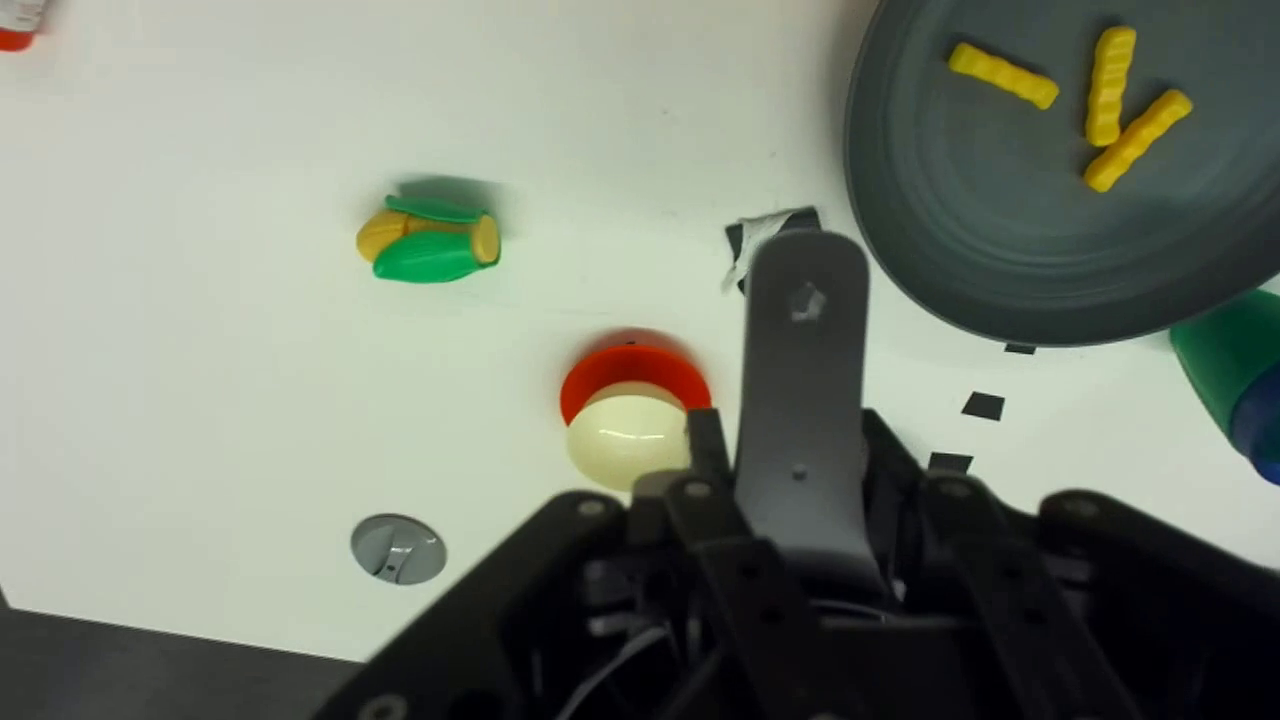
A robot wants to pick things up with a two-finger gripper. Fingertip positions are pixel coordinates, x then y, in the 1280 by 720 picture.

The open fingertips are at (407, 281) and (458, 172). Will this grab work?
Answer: Yes

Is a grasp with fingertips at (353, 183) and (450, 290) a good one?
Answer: Yes

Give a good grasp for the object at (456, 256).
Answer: [[354, 220], [514, 244]]

